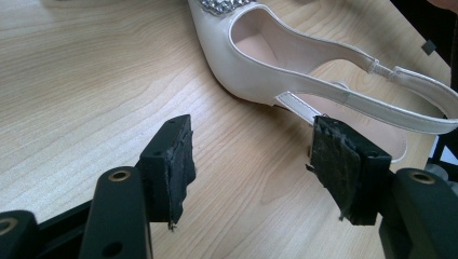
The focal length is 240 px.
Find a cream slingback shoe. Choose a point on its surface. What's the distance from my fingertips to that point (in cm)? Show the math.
Where the fingertips would meet: pixel (249, 145), depth ≈ 11.4 cm
Cream slingback shoe: pixel (279, 53), depth ≈ 22.7 cm
Ahead = object depth − fingertip depth = 22.7 − 11.4 = 11.3 cm
Right of the fingertips ≈ 3.9 cm
Down from the fingertips ≈ -8.1 cm
Total distance = √(ahead² + right² + down²) = √(11.3² + 3.9² + (-8.1)²) = 14.4 cm
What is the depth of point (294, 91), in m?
0.163
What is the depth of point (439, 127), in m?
0.127
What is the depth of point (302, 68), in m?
0.214
